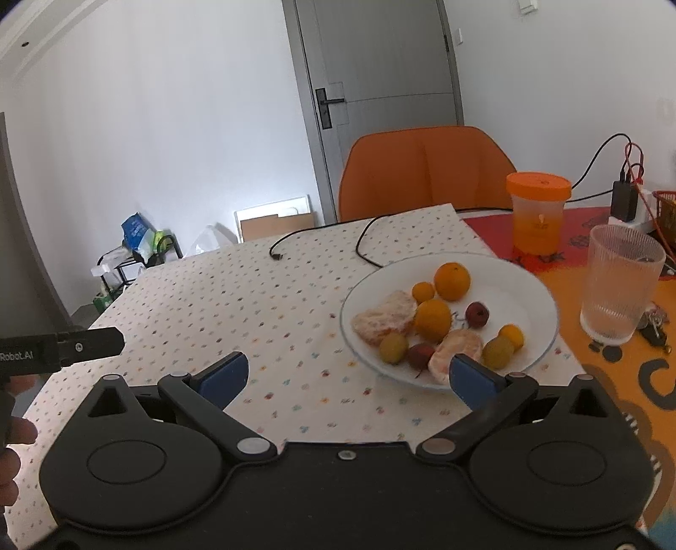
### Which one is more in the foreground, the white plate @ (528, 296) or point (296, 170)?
The white plate @ (528, 296)

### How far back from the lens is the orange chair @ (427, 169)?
0.753 metres

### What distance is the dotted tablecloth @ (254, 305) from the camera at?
0.397 metres

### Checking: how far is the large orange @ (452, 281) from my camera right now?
0.313 metres

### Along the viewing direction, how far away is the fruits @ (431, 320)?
0.264 metres

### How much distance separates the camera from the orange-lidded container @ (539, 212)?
0.359 metres

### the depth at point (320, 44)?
1.304 metres

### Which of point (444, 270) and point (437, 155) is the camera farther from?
Point (437, 155)

